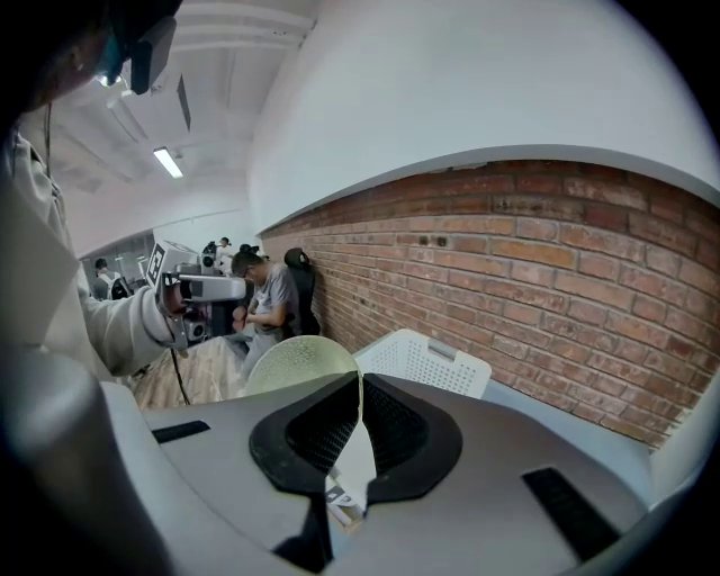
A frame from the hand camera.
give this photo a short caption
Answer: gripper view of a workspace beside a brick wall
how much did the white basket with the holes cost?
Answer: can't tell from the photo
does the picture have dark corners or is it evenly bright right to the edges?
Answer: dark corners, like a fisheye lens
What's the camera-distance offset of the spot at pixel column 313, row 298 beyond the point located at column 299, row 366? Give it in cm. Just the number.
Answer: 156.2
